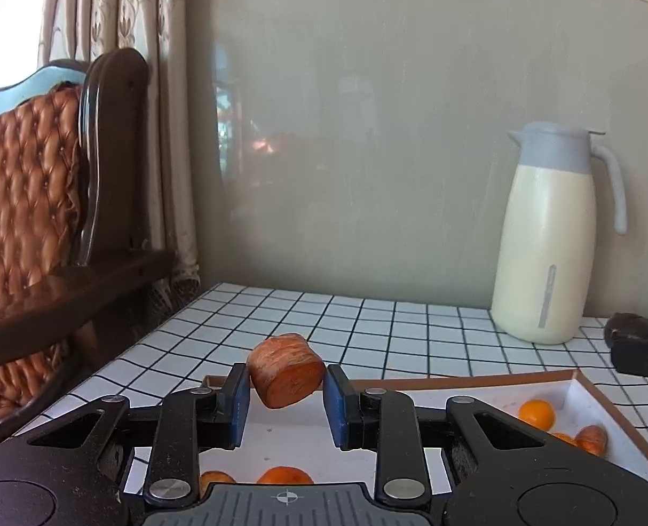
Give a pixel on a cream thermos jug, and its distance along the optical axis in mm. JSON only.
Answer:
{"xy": [550, 234], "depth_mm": 424}

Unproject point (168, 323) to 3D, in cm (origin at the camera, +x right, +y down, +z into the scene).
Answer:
(-20.4, 7.9, 49.6)

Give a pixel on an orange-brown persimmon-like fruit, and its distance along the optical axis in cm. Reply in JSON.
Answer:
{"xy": [285, 376], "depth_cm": 14.2}

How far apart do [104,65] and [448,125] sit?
52.2 centimetres

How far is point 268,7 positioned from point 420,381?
0.601 meters

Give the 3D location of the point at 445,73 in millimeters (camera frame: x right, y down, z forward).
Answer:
(187, -284, 535)

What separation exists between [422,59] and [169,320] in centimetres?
52.6

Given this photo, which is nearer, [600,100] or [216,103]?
[600,100]

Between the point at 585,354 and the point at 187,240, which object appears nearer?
the point at 585,354

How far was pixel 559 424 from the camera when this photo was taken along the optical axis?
29.2 cm

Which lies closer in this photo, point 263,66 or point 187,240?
point 263,66

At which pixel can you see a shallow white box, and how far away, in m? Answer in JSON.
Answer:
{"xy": [576, 383], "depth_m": 0.300}

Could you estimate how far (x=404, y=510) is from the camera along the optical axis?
0.057m

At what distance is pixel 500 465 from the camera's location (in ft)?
0.211

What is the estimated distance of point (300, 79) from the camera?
58.5 centimetres

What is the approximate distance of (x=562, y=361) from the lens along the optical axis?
16.20 inches

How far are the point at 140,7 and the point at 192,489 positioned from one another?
2.403ft

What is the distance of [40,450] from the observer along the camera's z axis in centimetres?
5.8

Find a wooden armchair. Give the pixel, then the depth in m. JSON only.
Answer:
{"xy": [21, 207], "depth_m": 0.502}

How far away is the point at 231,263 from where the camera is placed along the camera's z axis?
692 millimetres

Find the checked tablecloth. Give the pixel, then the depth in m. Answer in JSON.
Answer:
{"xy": [341, 319], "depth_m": 0.532}

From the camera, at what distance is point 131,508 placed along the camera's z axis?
5.1cm
